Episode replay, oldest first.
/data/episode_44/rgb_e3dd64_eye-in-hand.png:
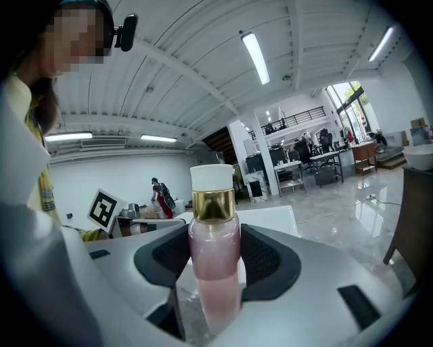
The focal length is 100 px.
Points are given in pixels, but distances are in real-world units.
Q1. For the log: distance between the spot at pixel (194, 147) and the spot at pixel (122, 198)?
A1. Around 12 feet

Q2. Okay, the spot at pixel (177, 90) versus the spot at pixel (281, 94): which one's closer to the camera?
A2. The spot at pixel (177, 90)

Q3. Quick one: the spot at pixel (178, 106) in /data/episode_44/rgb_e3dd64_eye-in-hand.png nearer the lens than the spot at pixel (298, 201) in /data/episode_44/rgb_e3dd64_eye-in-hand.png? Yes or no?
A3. No

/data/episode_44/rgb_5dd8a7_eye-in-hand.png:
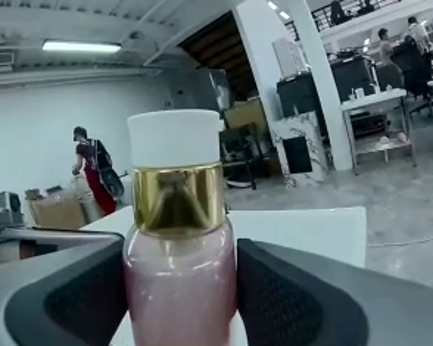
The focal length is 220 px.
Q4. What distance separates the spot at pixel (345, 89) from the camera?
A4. Around 8 feet

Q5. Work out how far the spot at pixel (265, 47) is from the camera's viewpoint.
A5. Around 11 feet

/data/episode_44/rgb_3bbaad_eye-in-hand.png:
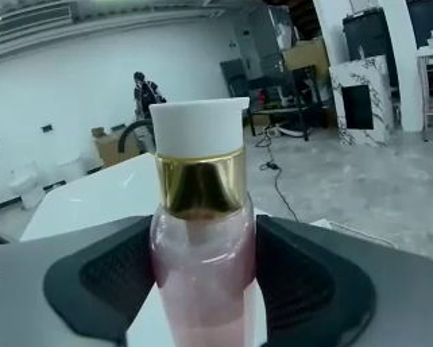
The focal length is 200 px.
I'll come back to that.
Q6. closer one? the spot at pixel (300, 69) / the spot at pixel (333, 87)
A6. The spot at pixel (333, 87)

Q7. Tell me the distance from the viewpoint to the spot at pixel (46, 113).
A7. Around 9 feet

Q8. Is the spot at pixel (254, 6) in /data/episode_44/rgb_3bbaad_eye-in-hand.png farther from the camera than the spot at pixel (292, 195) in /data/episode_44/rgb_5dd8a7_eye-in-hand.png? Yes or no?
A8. Yes

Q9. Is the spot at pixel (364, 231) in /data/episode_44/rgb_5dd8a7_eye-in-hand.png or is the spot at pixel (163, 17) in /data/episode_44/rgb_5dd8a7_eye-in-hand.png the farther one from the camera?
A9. The spot at pixel (163, 17) in /data/episode_44/rgb_5dd8a7_eye-in-hand.png

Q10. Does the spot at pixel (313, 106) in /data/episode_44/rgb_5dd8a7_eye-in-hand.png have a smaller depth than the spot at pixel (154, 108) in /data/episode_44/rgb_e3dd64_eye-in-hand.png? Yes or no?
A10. No

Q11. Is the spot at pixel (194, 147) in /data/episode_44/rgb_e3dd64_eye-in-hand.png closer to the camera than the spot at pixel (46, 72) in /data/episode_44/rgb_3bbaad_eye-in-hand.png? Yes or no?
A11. No

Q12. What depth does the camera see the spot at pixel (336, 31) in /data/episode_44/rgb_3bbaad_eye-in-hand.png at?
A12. Around 7 feet

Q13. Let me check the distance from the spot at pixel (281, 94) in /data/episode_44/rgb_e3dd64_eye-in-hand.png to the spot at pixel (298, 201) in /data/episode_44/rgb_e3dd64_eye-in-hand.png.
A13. Around 9 feet

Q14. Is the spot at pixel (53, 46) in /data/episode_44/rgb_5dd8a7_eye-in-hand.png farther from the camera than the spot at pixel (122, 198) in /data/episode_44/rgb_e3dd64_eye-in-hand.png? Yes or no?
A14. No

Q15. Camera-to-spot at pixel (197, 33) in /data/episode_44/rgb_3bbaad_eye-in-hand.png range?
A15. Around 12 feet

